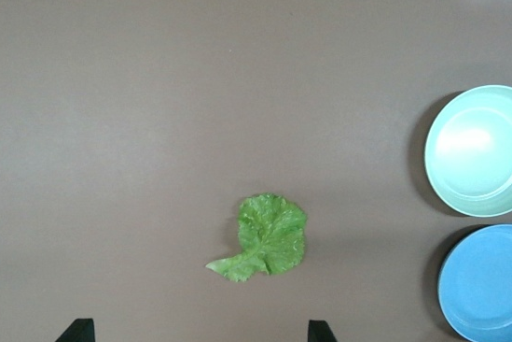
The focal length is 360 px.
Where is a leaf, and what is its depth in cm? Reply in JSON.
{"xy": [271, 222], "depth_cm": 56.5}
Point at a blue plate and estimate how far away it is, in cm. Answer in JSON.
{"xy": [478, 279], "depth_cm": 58.3}
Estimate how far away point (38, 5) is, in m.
0.530
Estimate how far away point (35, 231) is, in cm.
56.4
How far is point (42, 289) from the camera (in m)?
0.573
